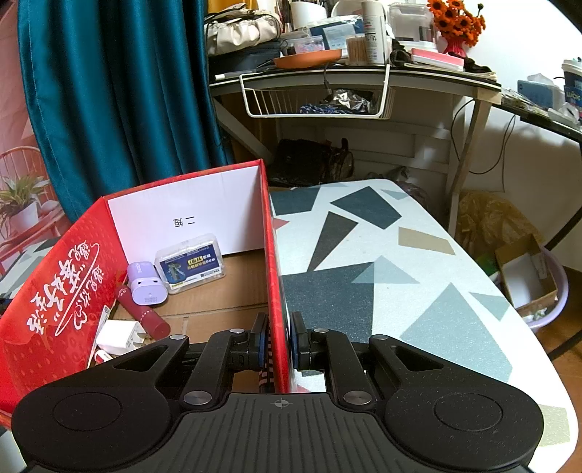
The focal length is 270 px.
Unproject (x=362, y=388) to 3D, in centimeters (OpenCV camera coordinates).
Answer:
(2.0, 3.3, 5.8)

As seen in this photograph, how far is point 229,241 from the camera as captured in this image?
35.6 centimetres

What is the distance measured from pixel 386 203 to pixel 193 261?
34.7 centimetres

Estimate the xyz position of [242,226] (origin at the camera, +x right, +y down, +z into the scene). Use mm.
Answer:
(-50, -36, 347)

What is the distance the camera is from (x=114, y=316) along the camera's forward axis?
293 mm

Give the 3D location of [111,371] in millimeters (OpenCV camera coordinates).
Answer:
(-48, 33, 60)

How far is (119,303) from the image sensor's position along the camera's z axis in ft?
1.019

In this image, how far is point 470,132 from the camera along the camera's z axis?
48.7 centimetres

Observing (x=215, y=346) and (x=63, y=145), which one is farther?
(x=63, y=145)

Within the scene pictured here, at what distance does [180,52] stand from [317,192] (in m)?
0.468

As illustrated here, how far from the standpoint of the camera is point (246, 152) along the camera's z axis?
3.139ft

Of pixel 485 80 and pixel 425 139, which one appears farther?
pixel 425 139

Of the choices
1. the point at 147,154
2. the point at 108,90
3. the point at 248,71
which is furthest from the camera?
the point at 248,71

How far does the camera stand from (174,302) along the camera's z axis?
1.015 feet

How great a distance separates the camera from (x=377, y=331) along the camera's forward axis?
0.254m

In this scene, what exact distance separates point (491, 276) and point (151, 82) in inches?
39.13

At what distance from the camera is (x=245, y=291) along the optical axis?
0.313 meters

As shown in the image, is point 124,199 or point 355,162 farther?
point 355,162

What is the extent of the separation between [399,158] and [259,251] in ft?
2.973

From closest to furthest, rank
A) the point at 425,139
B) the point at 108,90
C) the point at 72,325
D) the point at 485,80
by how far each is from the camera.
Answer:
the point at 72,325 < the point at 485,80 < the point at 108,90 < the point at 425,139

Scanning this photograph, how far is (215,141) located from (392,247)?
542mm

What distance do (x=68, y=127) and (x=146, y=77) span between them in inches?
8.15

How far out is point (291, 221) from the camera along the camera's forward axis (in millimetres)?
448
